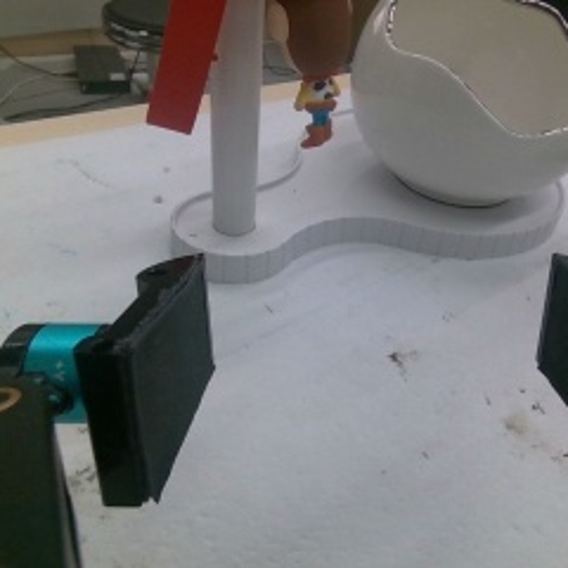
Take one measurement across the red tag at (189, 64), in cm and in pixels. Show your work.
Real size: about 1.7 cm
Edges: (160, 58), (209, 68)
Apparent size = sqrt((209 - 160)^2 + (68 - 58)^2) = 50 px
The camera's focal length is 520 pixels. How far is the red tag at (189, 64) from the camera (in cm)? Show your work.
Depth = focal length * real size / apparent size = 520 * 1.7 / 50 = 17.7 cm
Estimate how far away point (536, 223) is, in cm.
28.5
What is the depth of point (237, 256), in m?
0.227
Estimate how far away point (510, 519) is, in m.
0.163
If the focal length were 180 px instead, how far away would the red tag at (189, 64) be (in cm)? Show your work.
Depth = focal length * real size / apparent size = 180 * 1.7 / 50 = 6.1 cm
